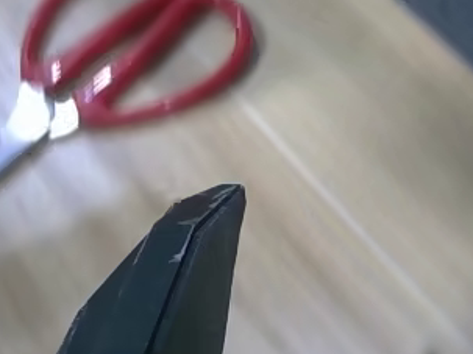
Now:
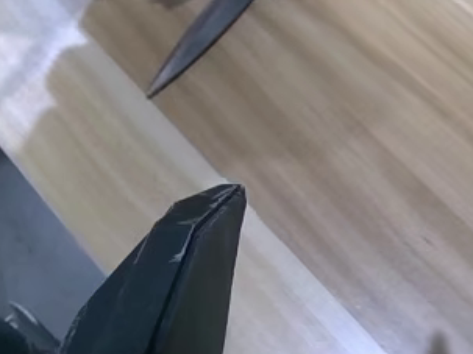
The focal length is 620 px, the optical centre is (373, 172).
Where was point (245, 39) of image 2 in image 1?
[18, 195]
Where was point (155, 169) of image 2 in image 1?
out of view
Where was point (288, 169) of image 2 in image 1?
out of view
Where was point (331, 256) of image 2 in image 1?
out of view
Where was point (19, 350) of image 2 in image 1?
out of view
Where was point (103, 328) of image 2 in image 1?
on the gripper
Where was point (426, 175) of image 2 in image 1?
out of view
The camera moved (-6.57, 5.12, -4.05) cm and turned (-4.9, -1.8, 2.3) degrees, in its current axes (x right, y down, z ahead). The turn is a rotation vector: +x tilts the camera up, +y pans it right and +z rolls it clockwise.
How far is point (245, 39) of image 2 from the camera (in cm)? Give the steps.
Match in image 1: (18, 195)
Lens distortion: small
Corrected for the turn = (18, 195) rotated by (4.9, 1.8, -2.3) degrees = (44, 156)
Parallax in x = 44 - 245 = -201 px
Pixels from centre = 44 - 373 = -329 px
Depth = (focal length * move right - pixels from centre * move ahead) / parallax = (620 * (-6.57) - (-329) * (-4.05)) / (-201) = (-4073.4 - 1332.45) / (-201) = -5405.85 / (-201) = 26.9 cm
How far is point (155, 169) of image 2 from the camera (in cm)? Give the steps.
Match in image 1: out of view, so can't triangulate
Estimated depth: about 23.2 cm
